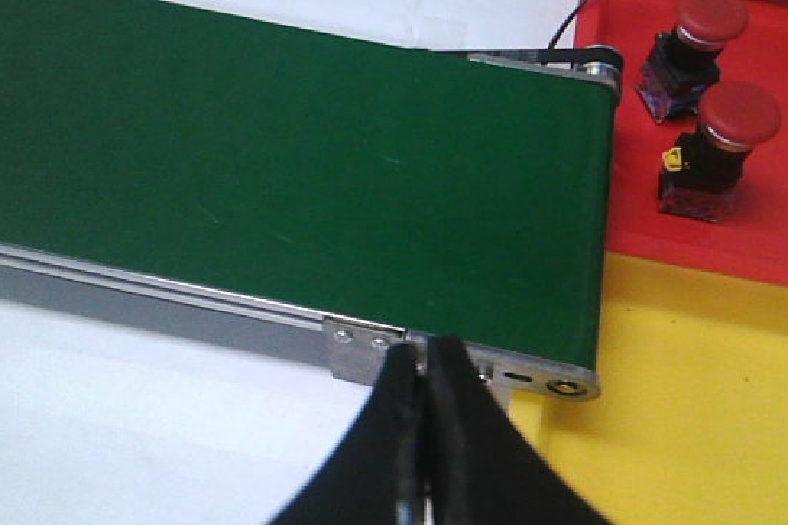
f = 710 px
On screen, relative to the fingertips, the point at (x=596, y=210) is higher.
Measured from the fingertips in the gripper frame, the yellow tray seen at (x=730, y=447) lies 5.5 in right, 6.0 in down and 6.9 in forward.
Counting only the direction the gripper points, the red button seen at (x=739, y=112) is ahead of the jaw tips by 9.3 in.
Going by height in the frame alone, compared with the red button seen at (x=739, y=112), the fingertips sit lower.
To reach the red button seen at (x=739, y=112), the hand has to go right.
